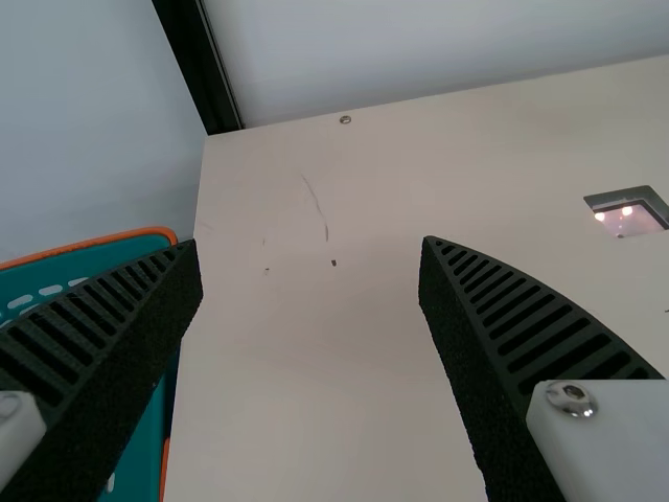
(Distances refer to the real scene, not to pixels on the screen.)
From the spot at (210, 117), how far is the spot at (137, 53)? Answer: 102 mm or so.
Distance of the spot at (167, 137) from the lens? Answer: 538 mm or so.
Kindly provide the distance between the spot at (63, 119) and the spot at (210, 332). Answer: They're about 369 mm apart.
